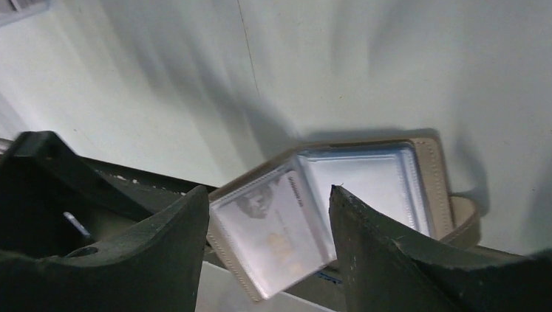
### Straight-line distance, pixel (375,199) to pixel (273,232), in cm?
Roughly 6.8 centimetres in a straight line.

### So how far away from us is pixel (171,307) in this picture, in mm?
Estimated at 91 millimetres.

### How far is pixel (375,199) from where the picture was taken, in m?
0.189 metres from the camera.

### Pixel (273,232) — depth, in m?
0.206 metres from the camera.

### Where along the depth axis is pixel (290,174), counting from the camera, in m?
It's 0.196 metres away.

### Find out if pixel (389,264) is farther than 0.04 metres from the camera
yes

